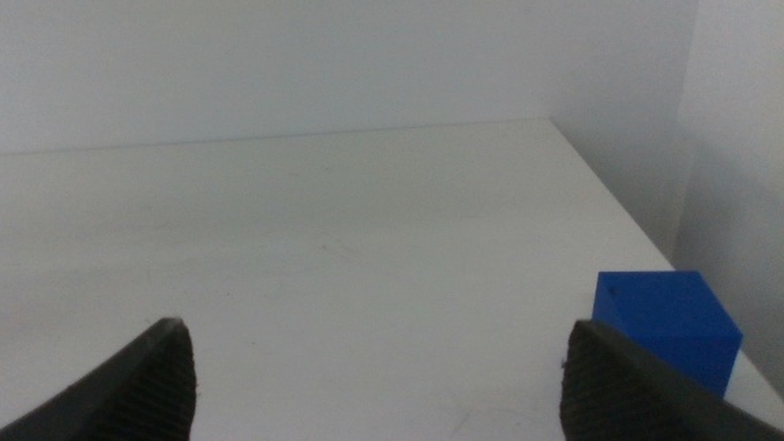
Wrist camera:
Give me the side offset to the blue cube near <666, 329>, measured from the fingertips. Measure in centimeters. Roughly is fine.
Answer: 14 centimeters right.
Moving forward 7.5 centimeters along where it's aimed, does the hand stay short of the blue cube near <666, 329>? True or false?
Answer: True.
